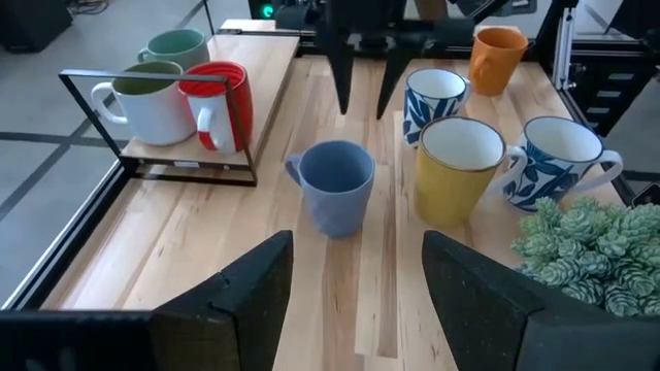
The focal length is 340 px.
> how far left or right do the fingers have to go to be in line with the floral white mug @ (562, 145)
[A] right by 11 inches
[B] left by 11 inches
[A] right by 11 inches
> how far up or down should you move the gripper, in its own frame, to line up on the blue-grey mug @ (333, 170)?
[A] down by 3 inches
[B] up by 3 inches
[A] down by 3 inches
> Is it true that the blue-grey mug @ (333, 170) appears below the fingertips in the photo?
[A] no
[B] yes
[A] no
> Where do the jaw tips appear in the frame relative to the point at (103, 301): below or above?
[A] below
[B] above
[B] above
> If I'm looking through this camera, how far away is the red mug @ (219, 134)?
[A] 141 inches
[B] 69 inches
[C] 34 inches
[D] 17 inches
[D] 17 inches
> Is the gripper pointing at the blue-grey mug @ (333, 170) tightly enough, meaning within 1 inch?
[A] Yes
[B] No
[B] No
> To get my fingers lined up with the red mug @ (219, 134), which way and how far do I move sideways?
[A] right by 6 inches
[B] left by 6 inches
[B] left by 6 inches
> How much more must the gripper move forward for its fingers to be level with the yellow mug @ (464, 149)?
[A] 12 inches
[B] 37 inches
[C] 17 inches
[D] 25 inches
[A] 12 inches
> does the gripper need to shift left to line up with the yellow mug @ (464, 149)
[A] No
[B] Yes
[A] No
